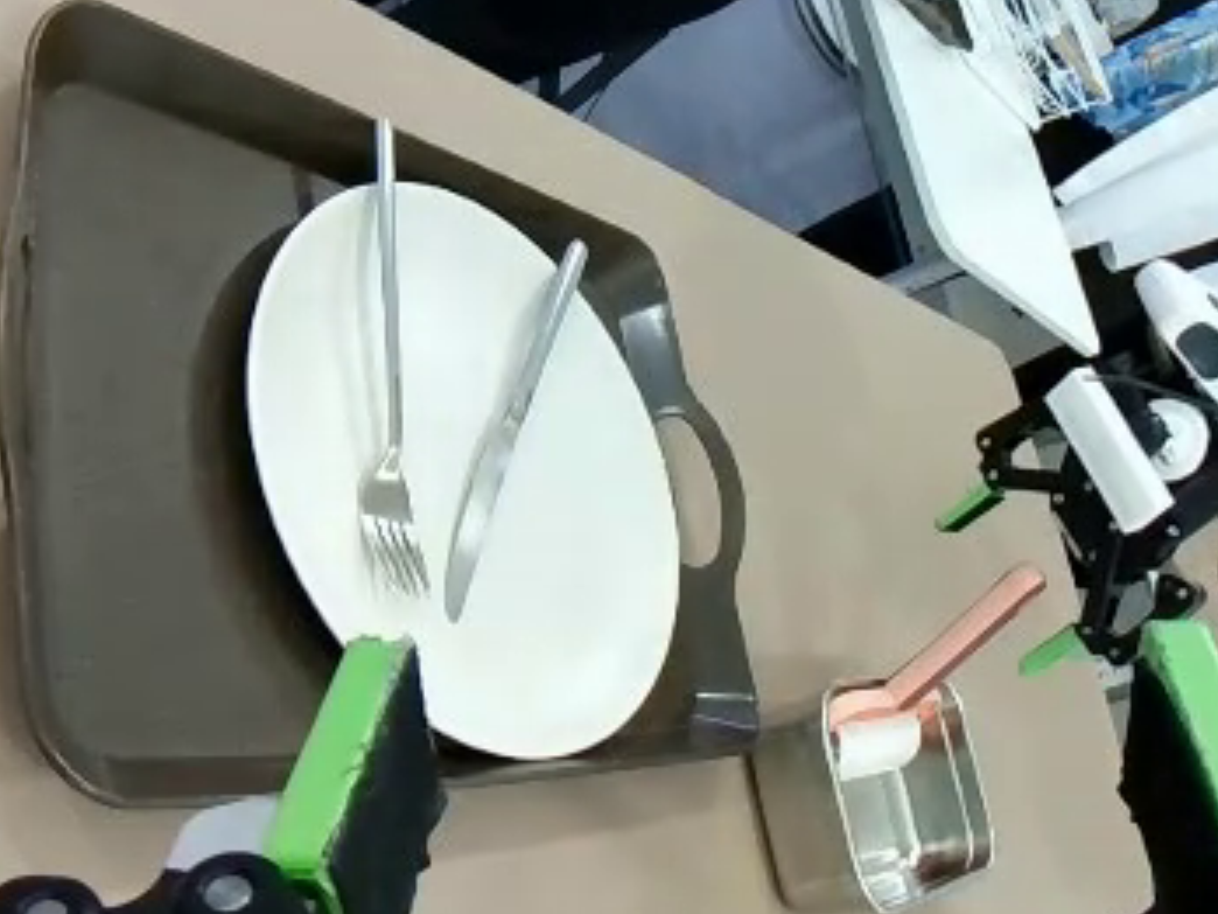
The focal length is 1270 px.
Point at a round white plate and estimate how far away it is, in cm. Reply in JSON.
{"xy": [551, 656], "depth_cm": 52.4}
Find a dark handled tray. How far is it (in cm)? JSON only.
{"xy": [180, 656], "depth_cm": 38.3}
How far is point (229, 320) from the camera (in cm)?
45.8
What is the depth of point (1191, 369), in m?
0.576
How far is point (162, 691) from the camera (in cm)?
37.2
